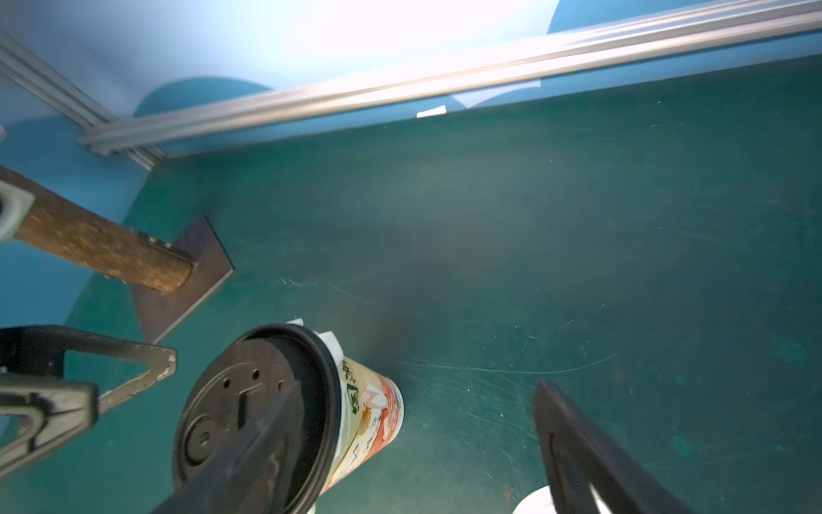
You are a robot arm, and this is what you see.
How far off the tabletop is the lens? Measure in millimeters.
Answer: about 319 millimetres
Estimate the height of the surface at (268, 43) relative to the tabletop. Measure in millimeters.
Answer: about 132 millimetres
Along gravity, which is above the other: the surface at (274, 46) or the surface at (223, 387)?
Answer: the surface at (223, 387)
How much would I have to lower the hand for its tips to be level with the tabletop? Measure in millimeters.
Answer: about 214 millimetres
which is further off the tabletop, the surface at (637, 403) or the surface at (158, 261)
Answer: the surface at (158, 261)
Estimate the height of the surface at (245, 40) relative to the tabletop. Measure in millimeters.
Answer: about 141 millimetres
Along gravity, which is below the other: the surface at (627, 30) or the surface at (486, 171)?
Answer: the surface at (486, 171)
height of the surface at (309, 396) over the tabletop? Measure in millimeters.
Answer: about 174 millimetres
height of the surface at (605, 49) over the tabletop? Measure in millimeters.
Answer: about 74 millimetres
